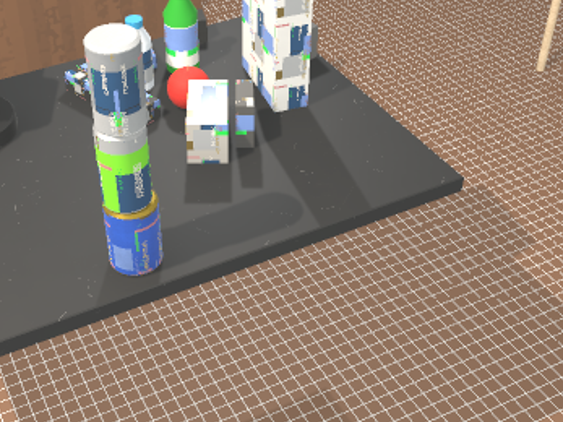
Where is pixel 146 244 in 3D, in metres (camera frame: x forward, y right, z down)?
(1.149, -0.179, 0.044)

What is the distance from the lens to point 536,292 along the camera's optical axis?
230.8 centimetres

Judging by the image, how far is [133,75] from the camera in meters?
0.986

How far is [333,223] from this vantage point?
4.198ft

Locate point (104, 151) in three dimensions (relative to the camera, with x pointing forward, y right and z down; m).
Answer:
(1.048, -0.216, -0.072)

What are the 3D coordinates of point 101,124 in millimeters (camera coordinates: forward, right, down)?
(1024, -215, -104)

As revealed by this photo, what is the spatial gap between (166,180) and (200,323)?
90.6 cm

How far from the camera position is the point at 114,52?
95.5 centimetres

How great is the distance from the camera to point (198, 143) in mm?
1352

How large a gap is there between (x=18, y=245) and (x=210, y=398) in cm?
90.5

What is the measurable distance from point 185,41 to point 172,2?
0.073 metres

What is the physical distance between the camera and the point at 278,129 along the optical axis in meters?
1.454

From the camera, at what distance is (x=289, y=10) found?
1.374m

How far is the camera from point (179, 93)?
4.759 ft

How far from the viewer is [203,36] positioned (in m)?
1.664
